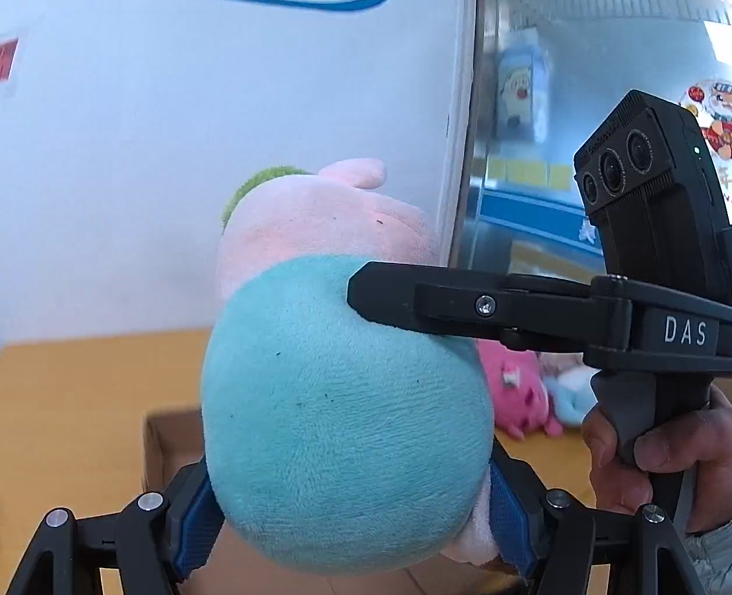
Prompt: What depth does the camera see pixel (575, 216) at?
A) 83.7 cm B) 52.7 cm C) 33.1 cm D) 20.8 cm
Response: A) 83.7 cm

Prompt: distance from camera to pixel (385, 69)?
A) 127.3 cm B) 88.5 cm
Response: B) 88.5 cm

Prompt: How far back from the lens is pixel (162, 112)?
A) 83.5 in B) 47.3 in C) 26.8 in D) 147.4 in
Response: C) 26.8 in

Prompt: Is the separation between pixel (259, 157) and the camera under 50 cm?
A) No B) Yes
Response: A) No

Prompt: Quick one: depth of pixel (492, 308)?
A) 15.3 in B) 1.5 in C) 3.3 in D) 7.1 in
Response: C) 3.3 in

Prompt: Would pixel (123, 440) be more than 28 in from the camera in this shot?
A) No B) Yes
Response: A) No

